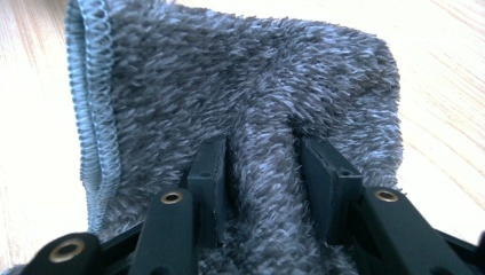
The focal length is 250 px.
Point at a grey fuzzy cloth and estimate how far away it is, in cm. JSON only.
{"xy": [189, 75], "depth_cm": 7.9}
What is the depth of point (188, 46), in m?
0.08
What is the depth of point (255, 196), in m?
0.08
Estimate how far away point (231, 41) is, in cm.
8.2
